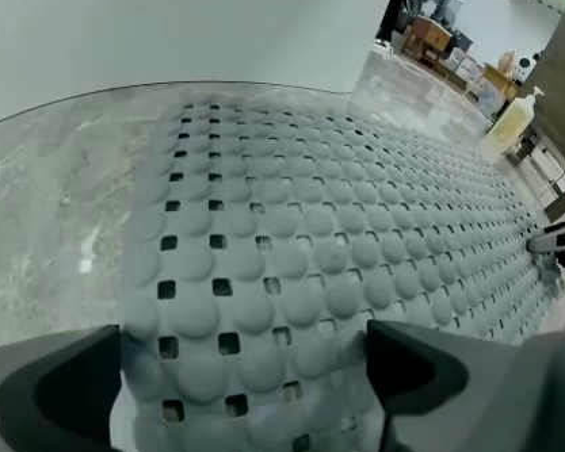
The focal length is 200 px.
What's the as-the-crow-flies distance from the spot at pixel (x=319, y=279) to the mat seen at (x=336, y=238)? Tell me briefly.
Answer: About 0.038 meters, straight-line.
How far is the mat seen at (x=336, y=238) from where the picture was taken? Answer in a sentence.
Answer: Its depth is about 0.142 meters.
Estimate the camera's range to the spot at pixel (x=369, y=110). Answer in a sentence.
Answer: It's about 0.309 meters away.
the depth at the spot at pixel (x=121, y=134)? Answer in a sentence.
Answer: I'd say 0.151 meters.
